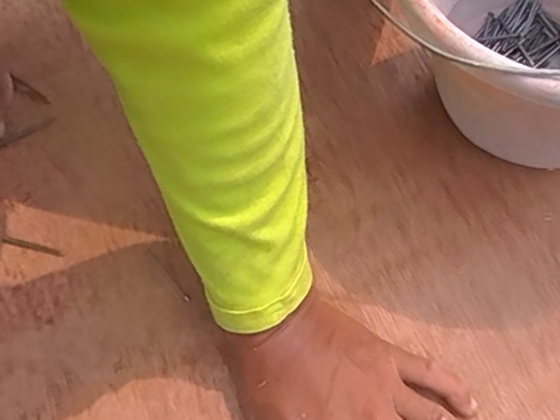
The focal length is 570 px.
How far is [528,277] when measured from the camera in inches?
15.28

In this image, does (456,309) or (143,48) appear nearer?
(143,48)

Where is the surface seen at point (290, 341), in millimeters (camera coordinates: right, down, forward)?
(9, 78, 358)

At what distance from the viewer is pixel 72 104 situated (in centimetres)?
51.4

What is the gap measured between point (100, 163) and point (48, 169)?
0.043 m

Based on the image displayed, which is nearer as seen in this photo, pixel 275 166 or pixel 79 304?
pixel 275 166

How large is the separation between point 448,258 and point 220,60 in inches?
9.54

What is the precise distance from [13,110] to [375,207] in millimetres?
322

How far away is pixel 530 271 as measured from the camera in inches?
15.34

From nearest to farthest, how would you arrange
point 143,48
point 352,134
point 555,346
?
point 143,48, point 555,346, point 352,134

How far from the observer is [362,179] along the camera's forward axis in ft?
1.442

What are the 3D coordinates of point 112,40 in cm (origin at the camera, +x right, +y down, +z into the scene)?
(-6.8, -7.1, 24.2)

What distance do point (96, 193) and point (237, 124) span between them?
0.246 meters

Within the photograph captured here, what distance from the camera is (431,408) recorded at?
0.344 metres

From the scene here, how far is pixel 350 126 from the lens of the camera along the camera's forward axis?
45.8 centimetres

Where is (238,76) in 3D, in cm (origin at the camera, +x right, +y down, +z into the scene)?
(-1.7, -5.8, 24.4)

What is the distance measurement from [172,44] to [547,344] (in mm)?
303

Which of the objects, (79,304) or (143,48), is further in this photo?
(79,304)

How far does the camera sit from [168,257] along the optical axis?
439mm

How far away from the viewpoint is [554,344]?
0.370m

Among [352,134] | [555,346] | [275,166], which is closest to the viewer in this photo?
[275,166]

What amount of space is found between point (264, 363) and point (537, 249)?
8.09 inches

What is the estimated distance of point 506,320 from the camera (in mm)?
381
